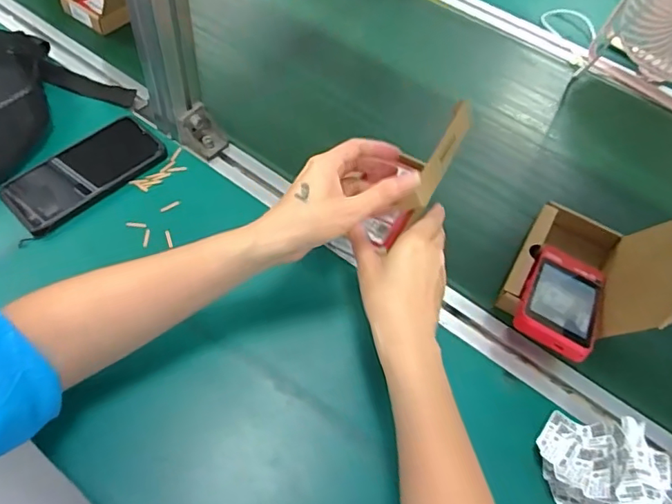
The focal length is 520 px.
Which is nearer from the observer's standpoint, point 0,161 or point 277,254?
point 277,254

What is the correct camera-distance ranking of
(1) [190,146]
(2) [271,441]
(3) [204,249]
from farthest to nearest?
1. (1) [190,146]
2. (2) [271,441]
3. (3) [204,249]

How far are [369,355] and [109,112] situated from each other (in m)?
0.400

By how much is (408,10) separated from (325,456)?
0.655m

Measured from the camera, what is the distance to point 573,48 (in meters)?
0.767

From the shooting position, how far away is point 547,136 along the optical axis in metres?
0.673

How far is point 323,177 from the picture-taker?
404 mm

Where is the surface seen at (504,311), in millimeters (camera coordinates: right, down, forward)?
(157, 56, 501)

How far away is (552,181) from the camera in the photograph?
2.100ft

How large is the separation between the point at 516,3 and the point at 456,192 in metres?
0.566

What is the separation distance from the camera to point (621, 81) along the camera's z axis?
72.3 cm

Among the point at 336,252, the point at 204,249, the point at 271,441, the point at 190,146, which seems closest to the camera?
the point at 204,249

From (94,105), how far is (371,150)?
358 millimetres

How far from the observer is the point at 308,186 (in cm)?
39.7

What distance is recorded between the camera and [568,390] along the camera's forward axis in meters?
0.485

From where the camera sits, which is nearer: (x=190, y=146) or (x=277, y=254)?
(x=277, y=254)

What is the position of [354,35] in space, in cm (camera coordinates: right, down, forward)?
(2.5, -30.5, 73.8)

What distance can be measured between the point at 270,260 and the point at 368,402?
0.155 m

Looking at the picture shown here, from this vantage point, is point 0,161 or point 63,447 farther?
point 0,161

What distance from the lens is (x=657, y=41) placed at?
68.6 centimetres

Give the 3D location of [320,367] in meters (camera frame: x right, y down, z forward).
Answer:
(-0.014, 0.102, 0.459)

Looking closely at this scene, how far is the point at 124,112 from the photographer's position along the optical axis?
0.585 m

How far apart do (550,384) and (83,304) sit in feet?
1.316
